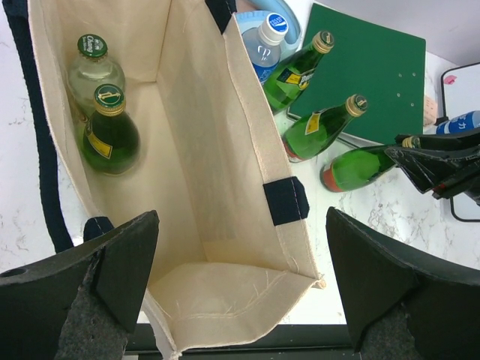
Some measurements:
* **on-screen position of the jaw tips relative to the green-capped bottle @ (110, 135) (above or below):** Below.
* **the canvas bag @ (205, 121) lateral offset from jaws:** 4.5cm left.
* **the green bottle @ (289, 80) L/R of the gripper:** Right.
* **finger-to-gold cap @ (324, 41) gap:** 33.9cm.
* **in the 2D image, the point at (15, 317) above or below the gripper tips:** Below.
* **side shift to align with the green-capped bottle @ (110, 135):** 14.1cm left.
